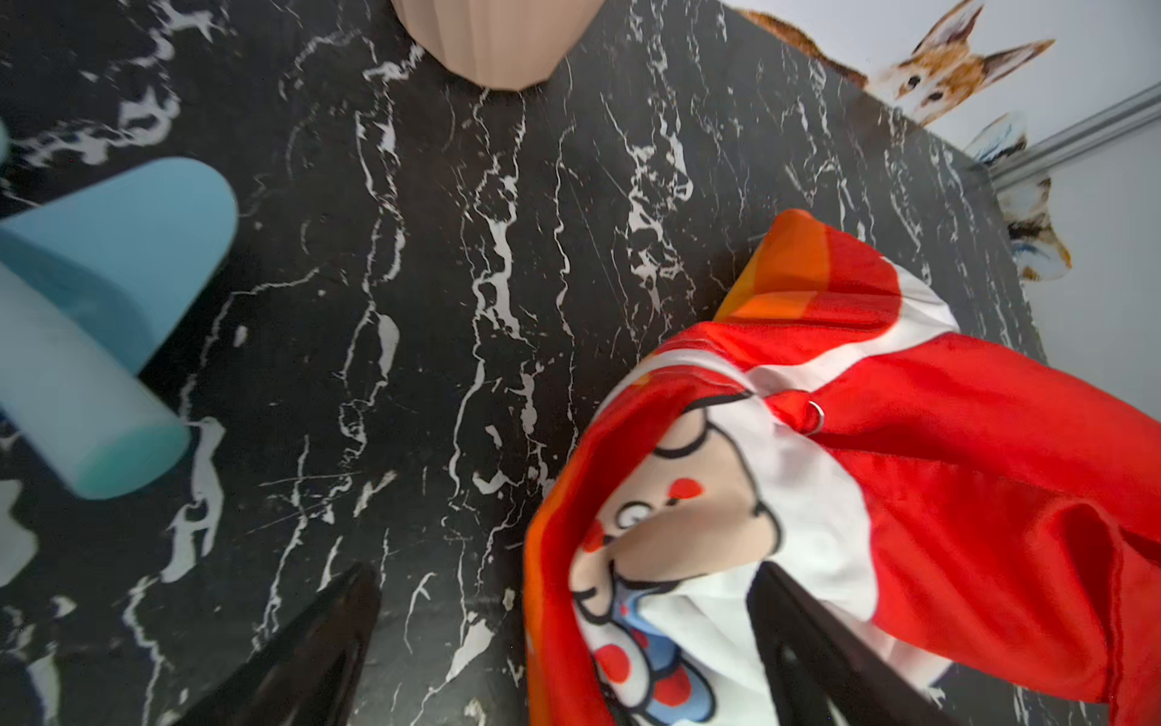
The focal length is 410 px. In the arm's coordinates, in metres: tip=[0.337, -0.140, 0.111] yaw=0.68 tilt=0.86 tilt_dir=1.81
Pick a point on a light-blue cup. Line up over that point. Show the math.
Light-blue cup: at (94, 315)
Spot straight below the gripper: (470, 537)
Error right in the picture ≈ -0.135 m
Error up in the picture ≈ 0.073 m
Picture right, in the arm's axes = (cos(yaw), sin(yaw)) = (cos(0.68), sin(0.68)) = (0.778, 0.629)
Picture up, in the arm's axes = (-sin(yaw), cos(yaw)) = (-0.629, 0.778)
Move = error right × picture right + error up × picture up = -0.135 × (0.778, 0.629) + 0.073 × (-0.629, 0.778) = (-0.151, -0.028) m
Target = tip + move = (0.337, -0.140) + (-0.151, -0.028) = (0.186, -0.168) m
Length of the move = √((-0.151)² + (-0.028)²) = 0.154 m
Lined up already (within 0.02 m)? 0.154 ≥ 0.02, so no
